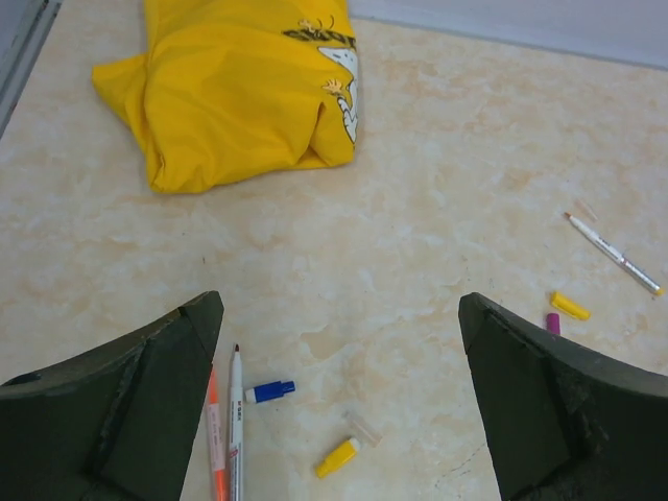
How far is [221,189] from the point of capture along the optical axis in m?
0.417

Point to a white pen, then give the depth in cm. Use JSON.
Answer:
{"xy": [235, 418], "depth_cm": 32.5}

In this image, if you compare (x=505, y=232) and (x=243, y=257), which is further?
(x=505, y=232)

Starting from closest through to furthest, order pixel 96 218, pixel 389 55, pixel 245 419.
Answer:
pixel 245 419 → pixel 96 218 → pixel 389 55

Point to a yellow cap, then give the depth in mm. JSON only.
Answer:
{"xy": [337, 457], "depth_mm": 320}

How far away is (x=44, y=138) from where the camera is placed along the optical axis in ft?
1.335

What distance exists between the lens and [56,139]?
0.409 m

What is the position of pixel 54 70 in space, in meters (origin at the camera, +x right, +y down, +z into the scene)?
(-0.314, -0.199, 0.445)

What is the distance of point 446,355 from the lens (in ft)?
1.257

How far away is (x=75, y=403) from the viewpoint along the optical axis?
0.069 m

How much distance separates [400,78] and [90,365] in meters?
0.533

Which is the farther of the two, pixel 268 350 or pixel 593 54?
pixel 593 54

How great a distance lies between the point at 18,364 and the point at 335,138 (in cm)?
33.5

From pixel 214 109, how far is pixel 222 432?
29.9 cm

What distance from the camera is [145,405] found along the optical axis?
0.093m

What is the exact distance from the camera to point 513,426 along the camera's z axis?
103 mm

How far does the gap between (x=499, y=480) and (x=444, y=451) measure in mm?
261

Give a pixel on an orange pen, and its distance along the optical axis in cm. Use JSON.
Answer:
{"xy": [214, 438], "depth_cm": 31.9}

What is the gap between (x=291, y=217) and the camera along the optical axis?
41.7cm

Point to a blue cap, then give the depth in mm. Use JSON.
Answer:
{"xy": [269, 391], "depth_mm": 332}

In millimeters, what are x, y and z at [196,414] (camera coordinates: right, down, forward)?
(-44, 50, 124)
